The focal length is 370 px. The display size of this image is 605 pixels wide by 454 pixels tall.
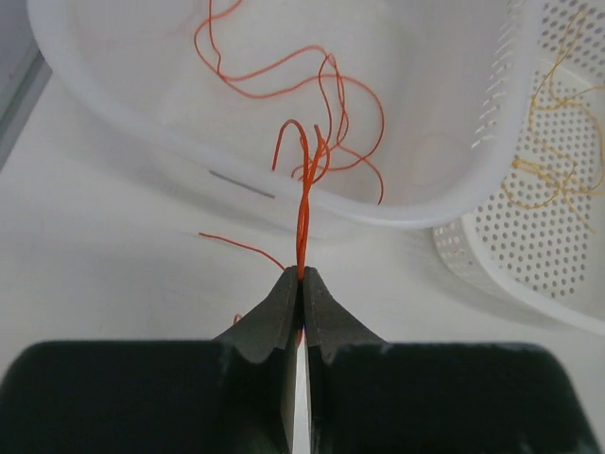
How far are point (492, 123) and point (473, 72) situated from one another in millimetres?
72

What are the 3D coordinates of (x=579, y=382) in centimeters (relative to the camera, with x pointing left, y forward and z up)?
(-26.8, 35.7, -14.6)

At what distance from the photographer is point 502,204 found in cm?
38.4

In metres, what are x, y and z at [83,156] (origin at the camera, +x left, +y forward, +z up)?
(0.191, 0.318, 0.066)

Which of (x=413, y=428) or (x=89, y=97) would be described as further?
(x=89, y=97)

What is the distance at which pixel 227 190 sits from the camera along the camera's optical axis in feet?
0.898

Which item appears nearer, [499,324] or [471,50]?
[471,50]

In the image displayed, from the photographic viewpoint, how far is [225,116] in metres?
0.350

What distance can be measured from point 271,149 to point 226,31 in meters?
0.138

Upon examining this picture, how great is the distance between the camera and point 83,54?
0.195 m

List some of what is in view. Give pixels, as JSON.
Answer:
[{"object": "doubled orange strand", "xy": [302, 228]}]

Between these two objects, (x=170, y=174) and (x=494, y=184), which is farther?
(x=170, y=174)

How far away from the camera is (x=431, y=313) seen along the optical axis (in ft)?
1.128

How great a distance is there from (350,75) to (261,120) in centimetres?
11.2

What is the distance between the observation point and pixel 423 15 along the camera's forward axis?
399mm

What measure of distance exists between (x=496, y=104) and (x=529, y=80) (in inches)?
1.24

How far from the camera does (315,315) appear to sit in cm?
9.4

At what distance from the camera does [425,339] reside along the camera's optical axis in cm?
33.7
